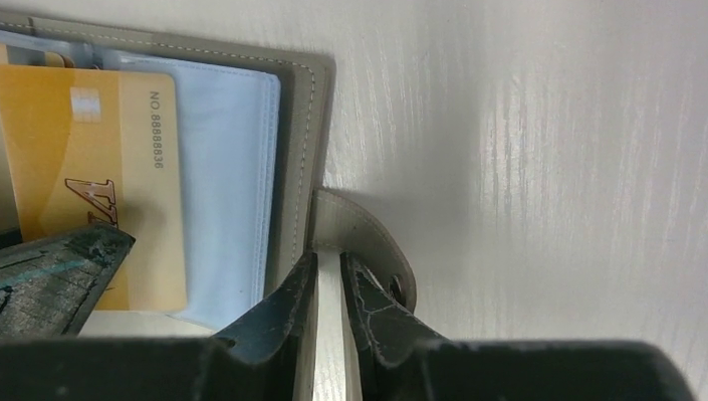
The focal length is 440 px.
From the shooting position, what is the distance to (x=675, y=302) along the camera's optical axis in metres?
0.137

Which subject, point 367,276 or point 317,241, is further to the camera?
point 317,241

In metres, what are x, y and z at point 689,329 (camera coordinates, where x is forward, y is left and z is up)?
(0.139, -0.105, -0.040)

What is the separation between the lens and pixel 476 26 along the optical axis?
123 mm

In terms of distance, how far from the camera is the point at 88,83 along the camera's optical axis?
0.134m

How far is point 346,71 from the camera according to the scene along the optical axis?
132mm

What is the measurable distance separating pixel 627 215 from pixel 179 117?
5.54 inches

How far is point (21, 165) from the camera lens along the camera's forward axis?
0.138 m

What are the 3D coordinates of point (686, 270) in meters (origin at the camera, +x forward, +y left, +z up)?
(0.134, -0.099, -0.021)

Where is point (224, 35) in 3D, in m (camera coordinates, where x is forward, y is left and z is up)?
(0.134, 0.041, 0.051)

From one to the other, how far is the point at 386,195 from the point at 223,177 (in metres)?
0.054

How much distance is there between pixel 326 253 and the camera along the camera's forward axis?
5.80 inches

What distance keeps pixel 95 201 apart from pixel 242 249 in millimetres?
52

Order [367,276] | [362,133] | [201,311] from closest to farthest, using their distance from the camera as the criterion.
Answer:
[367,276] < [362,133] < [201,311]

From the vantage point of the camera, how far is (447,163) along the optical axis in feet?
0.444

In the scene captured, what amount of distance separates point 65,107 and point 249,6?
6.7 centimetres

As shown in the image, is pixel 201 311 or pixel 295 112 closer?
pixel 295 112

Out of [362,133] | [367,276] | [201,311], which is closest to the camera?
[367,276]

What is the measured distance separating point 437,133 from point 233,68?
2.58 inches

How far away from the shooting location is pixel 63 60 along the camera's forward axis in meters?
0.138

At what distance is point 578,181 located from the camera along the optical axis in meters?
0.131

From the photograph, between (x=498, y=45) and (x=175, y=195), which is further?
(x=175, y=195)

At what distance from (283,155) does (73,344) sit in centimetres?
11.2
